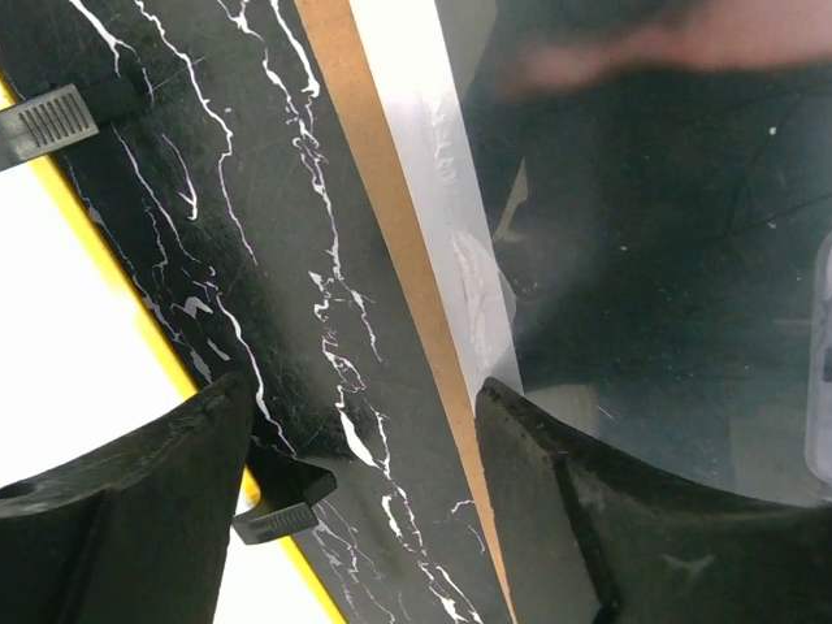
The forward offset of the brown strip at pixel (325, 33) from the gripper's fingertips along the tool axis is 1.4 in.
